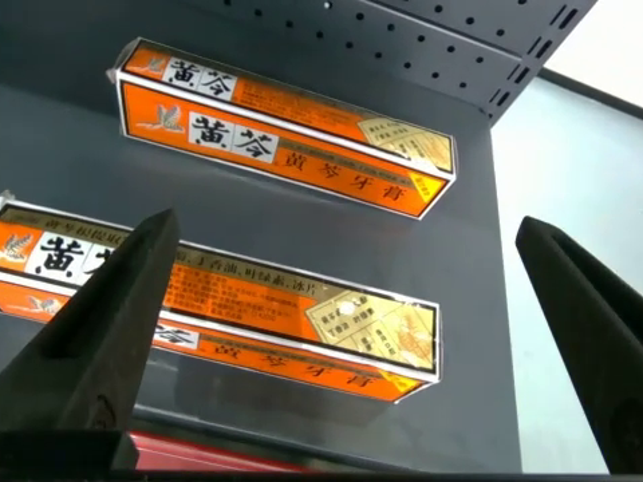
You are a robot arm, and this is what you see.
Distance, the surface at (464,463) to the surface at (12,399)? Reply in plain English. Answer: They're about 8.4 in apart.
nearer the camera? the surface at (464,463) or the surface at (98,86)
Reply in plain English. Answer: The surface at (464,463) is the nearer one.
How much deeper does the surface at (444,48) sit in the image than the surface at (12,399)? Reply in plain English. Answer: It's 10.3 in deeper.
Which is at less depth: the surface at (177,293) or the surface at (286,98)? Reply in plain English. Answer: It looks like the surface at (177,293) is nearer.
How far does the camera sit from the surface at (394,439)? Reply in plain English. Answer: It's about 8.5 in away.
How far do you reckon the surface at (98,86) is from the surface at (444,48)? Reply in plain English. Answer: About 9.5 in, straight-line.
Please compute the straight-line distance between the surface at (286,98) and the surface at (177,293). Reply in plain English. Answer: Straight line: 4.8 in.
